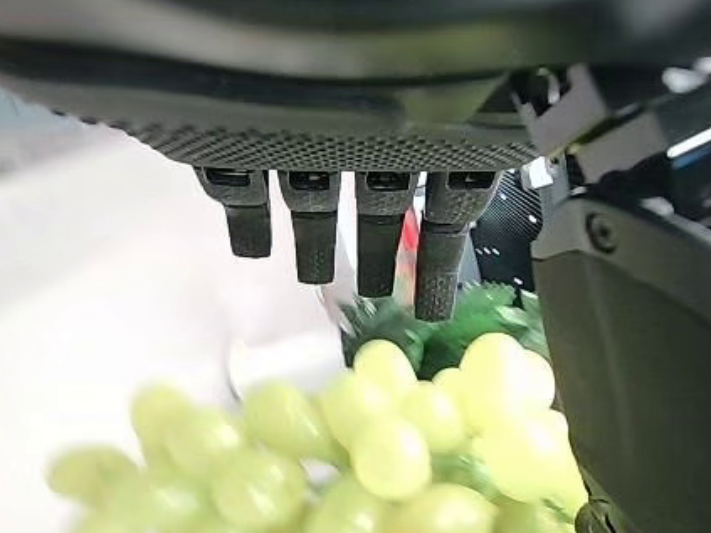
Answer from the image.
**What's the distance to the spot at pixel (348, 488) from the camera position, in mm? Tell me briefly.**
The spot at pixel (348, 488) appears at a camera distance of 134 millimetres.

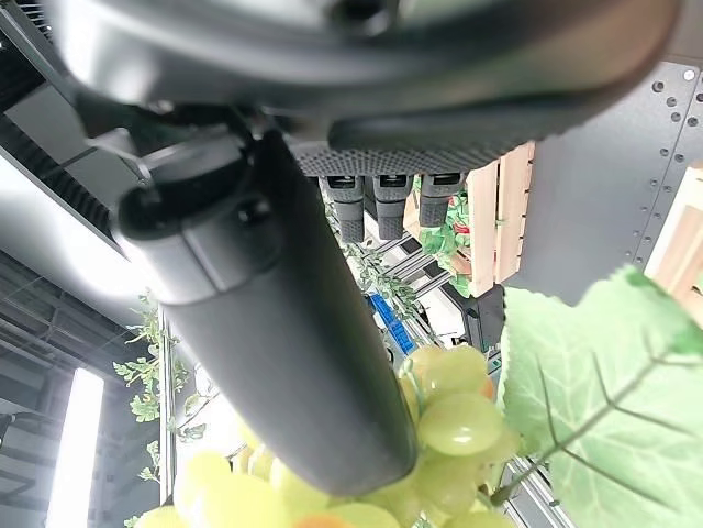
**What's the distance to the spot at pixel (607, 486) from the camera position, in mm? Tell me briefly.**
The spot at pixel (607, 486) appears at a camera distance of 100 millimetres.

